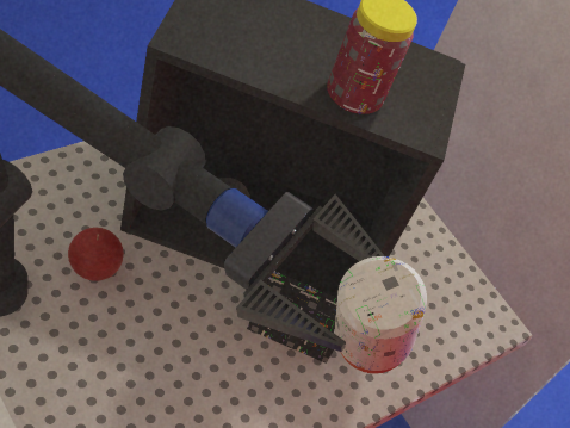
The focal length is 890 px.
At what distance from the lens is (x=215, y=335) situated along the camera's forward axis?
1143 mm

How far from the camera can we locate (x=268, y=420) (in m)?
1.09

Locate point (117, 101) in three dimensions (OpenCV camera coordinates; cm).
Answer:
(-47.3, -31.6, 255.0)

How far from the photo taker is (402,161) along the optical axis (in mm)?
1210

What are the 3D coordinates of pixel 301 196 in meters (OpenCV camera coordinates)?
(0.024, -0.026, 1.306)

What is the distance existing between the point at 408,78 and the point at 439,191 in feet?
2.53

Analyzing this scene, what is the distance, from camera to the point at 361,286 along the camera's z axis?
750 mm

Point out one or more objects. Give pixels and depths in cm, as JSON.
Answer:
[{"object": "jar", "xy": [379, 312], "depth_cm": 73.9}]

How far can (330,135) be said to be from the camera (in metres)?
1.21

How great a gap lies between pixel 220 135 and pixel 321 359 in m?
0.35

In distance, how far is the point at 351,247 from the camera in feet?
2.69

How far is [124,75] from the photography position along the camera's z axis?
261.9cm

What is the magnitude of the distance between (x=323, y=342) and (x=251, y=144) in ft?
1.75

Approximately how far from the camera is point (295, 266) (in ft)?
4.02

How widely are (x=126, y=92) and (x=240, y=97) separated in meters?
1.44
